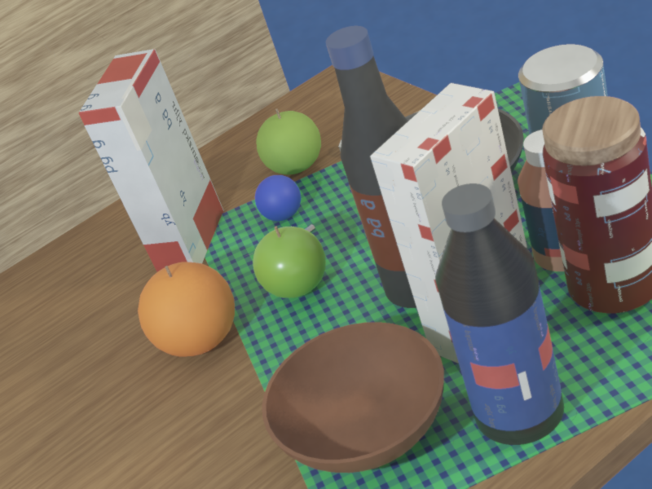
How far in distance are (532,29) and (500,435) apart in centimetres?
218.7

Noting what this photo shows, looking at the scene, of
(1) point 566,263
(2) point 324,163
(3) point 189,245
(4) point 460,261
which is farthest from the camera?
(2) point 324,163

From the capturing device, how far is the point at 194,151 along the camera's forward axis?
3.236 feet

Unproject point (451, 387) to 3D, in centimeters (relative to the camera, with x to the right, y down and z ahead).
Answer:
(9.1, 10.4, 77.5)

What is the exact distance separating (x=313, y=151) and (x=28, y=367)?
0.330m

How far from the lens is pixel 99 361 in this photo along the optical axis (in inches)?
35.93

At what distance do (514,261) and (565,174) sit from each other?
0.104m

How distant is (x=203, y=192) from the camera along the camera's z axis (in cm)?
99.6

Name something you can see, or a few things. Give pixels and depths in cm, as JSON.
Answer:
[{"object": "ball", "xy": [278, 198], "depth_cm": 96.7}, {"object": "box", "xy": [152, 159], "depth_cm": 90.6}, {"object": "bottle", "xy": [497, 322], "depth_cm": 64.8}, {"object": "bowl", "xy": [354, 397], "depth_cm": 78.8}]

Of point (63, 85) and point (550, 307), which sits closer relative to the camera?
point (550, 307)

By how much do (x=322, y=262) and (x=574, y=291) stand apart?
0.211m

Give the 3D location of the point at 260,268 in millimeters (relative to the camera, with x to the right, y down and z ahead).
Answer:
(-54, 20, 878)

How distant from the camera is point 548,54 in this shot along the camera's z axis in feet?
2.810

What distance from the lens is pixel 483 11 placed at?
2.900m

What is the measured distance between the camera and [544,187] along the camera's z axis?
0.792 metres

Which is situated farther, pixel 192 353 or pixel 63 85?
pixel 63 85

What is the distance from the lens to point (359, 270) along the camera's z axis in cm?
90.8

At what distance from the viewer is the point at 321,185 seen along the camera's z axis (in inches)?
40.30
